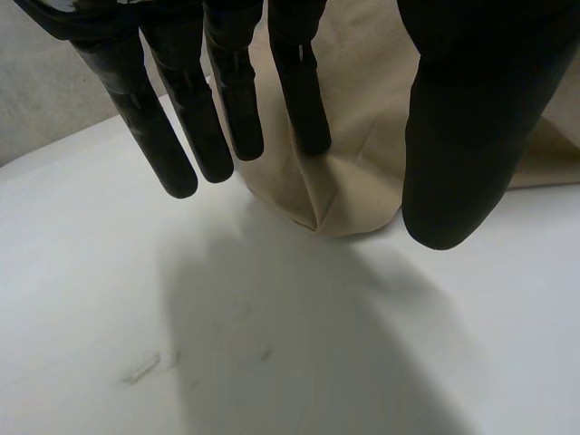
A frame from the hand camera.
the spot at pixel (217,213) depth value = 22.7 cm.
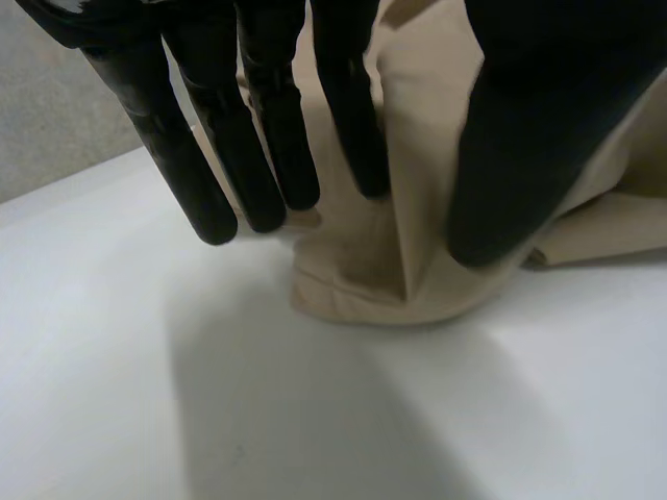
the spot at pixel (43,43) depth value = 50.0 cm.
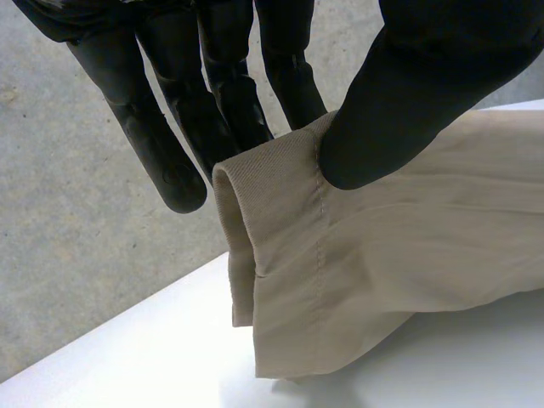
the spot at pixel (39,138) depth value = 54.6 cm.
